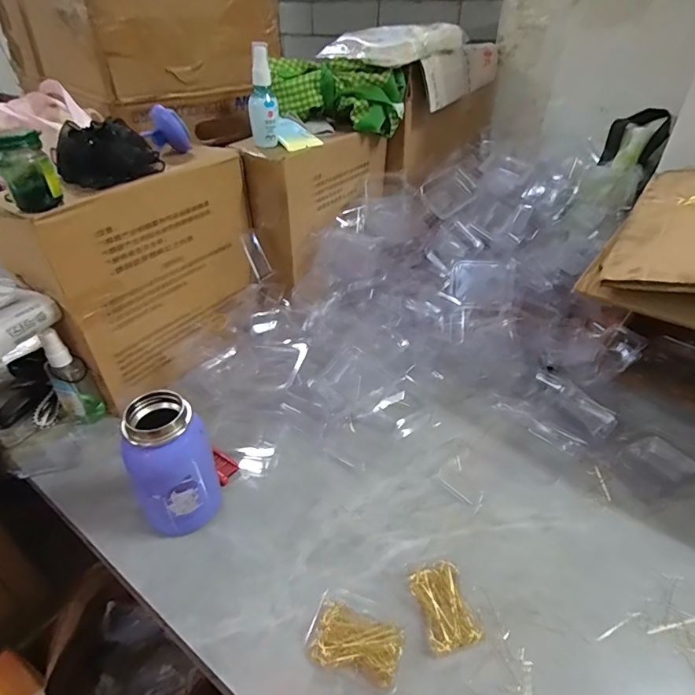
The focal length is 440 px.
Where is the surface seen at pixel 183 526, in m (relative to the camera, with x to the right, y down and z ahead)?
(-0.164, 0.179, 0.444)

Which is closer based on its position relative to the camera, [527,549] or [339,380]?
[527,549]

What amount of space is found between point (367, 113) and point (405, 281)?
0.27m

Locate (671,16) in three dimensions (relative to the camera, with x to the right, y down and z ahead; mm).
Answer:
(529, -540, 724)

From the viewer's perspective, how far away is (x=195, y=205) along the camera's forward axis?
0.58 m

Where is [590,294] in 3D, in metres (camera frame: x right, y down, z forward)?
(0.275, -0.060, 0.502)

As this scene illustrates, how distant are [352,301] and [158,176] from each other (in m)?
0.31

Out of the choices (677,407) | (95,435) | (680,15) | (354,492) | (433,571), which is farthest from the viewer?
(680,15)

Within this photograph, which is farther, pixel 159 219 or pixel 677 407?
pixel 677 407

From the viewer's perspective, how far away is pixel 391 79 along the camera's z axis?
688mm

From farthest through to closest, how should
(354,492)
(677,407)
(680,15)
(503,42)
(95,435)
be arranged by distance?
(503,42) → (680,15) → (677,407) → (95,435) → (354,492)

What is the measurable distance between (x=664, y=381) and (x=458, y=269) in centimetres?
34.0

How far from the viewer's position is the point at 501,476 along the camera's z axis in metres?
0.52

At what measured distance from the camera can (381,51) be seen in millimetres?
669

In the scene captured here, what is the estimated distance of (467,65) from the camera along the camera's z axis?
81.4cm

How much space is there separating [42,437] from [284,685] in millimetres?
432

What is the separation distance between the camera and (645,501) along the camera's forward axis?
1.595ft

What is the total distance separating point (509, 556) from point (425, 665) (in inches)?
5.27

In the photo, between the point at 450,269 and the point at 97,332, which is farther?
the point at 450,269

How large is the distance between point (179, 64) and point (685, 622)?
3.152ft

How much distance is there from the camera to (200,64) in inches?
28.32

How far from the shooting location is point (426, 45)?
69.0 cm

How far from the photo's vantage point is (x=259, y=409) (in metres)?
0.58
